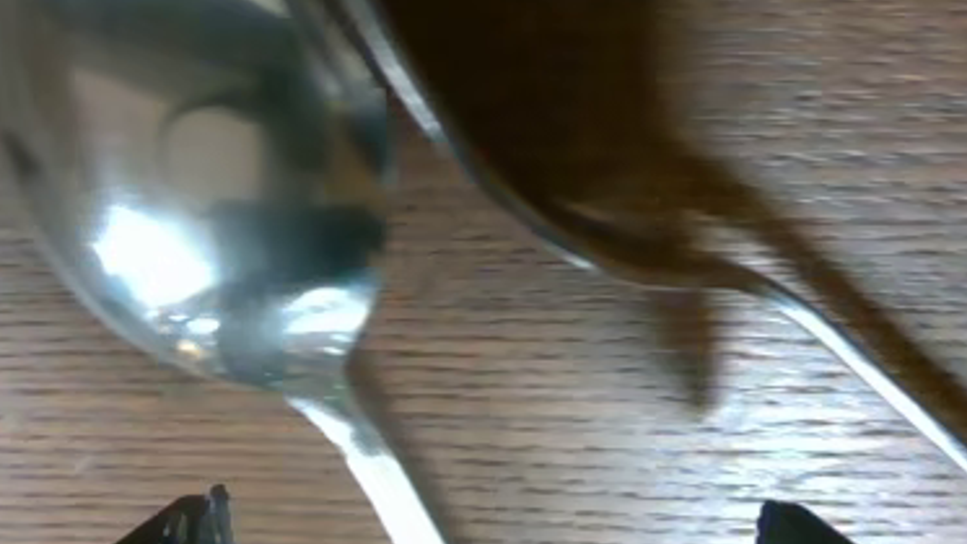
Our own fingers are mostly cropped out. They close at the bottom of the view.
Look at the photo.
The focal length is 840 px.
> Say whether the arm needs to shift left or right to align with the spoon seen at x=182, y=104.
left
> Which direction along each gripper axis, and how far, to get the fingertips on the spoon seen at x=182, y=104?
29 mm to the left; 48 mm up; 8 mm forward
